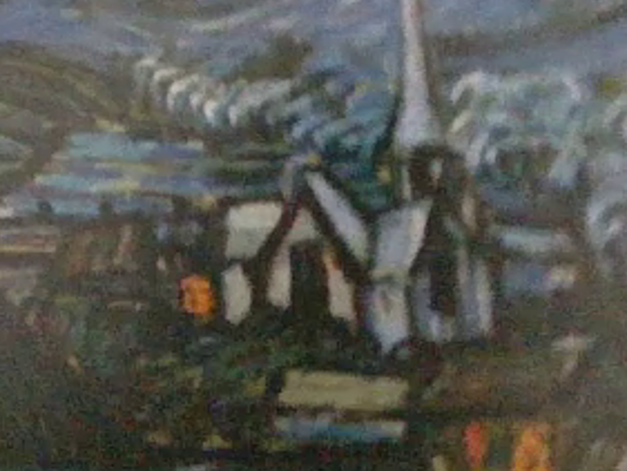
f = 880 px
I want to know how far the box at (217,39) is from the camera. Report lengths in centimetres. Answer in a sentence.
The box at (217,39) sits about 5.9 cm away.
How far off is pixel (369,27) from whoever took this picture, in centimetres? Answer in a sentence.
I'd say 6.0 cm.
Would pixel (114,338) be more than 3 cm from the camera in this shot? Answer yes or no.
yes
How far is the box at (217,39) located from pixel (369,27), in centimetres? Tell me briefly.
~1.0 cm
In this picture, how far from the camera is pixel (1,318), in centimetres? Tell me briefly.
Roughly 6.1 cm from the viewpoint.
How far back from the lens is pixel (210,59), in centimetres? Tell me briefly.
Estimated at 6.0 cm.
